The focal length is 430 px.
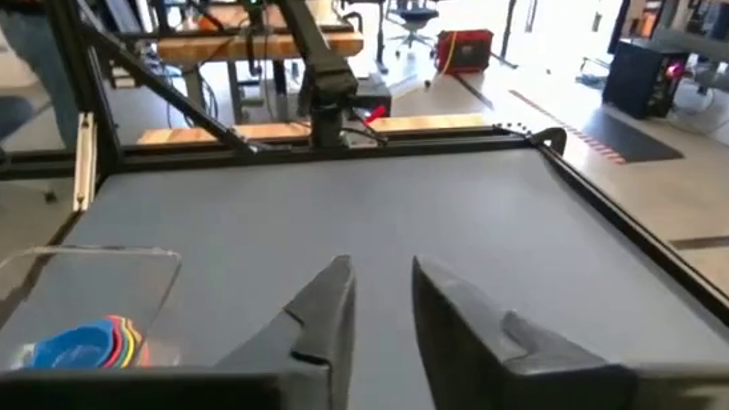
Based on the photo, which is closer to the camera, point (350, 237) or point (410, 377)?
point (410, 377)

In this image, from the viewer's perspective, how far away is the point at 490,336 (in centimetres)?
6.6

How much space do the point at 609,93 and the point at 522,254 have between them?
360.9 centimetres

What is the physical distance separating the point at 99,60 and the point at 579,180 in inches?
30.19

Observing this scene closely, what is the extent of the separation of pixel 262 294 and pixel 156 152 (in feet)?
1.33

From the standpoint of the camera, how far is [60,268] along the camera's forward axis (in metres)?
0.50

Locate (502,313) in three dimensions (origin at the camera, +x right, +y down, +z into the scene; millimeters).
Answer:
(24, 19, 75)

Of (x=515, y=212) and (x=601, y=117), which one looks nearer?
(x=515, y=212)

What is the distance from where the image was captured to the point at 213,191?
65.7 cm

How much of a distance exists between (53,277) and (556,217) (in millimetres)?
637

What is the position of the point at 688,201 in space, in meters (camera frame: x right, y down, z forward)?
(1.732, -0.018, 2.335)

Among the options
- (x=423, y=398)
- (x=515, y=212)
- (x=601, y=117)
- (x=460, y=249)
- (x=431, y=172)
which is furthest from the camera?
(x=601, y=117)

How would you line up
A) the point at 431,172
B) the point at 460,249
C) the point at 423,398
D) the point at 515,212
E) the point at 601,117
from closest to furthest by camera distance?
1. the point at 423,398
2. the point at 460,249
3. the point at 515,212
4. the point at 431,172
5. the point at 601,117

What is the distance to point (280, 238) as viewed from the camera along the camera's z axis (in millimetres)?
555

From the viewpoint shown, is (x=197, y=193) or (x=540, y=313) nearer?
(x=540, y=313)

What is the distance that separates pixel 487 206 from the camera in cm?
62.6

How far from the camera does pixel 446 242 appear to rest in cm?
55.3

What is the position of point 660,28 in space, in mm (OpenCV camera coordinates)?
(2272, -1354, 3360)

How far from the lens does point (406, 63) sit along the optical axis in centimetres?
398.4

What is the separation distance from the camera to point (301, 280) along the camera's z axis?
49.0 centimetres

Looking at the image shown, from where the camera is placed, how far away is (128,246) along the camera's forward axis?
0.54 meters

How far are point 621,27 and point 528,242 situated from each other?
389.6 cm

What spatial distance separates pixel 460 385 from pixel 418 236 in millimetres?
493
